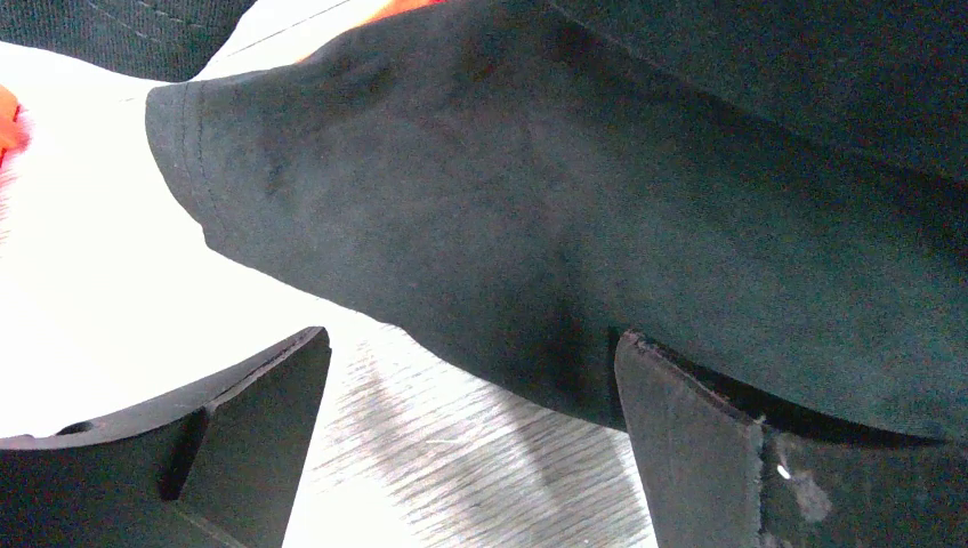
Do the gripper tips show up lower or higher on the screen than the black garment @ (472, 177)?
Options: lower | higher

lower

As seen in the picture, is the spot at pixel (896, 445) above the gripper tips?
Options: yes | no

no

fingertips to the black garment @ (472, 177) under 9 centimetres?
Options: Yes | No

Yes

